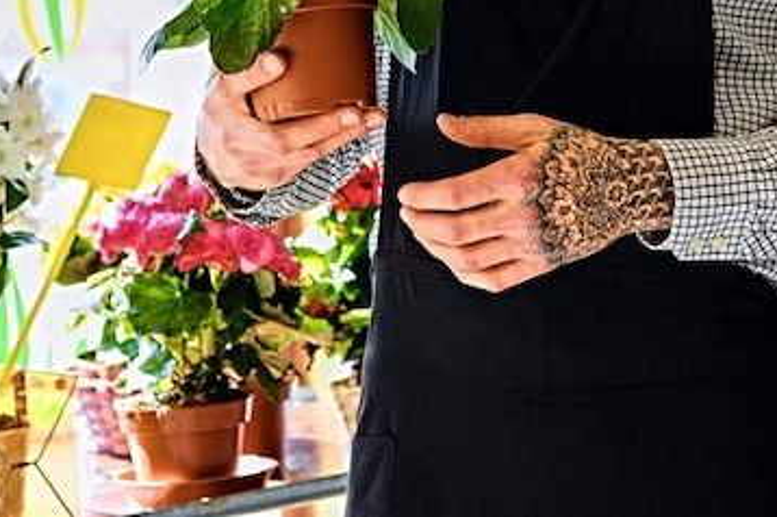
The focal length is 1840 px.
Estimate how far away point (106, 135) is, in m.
2.016
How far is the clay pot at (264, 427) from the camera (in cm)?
228.9
